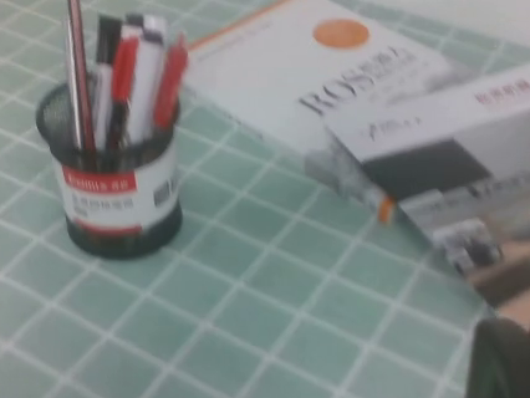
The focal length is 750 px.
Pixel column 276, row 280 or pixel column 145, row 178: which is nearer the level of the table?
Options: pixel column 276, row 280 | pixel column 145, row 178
pixel column 276, row 280
